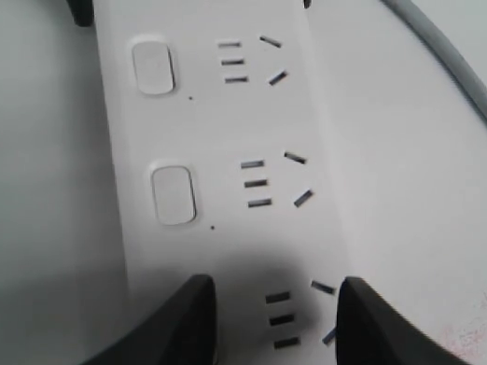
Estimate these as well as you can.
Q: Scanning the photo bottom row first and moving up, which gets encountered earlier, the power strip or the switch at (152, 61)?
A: The power strip.
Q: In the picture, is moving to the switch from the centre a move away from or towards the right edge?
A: Away from.
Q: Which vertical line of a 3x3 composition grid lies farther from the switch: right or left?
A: Right.
